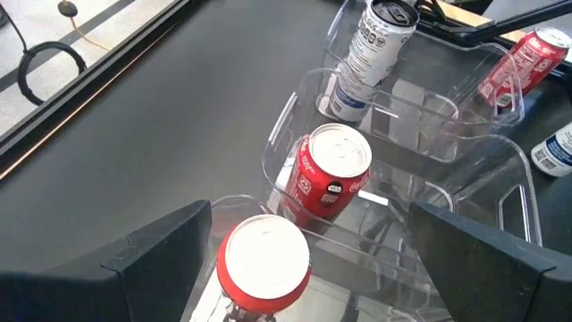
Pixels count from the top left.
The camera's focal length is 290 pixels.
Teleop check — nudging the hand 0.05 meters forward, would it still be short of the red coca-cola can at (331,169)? yes
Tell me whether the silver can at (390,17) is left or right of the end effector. right
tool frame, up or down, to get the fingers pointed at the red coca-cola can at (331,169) down
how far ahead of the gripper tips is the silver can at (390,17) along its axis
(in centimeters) 24.3 centimeters
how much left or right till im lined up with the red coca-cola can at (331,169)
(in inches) 0.9 inches right
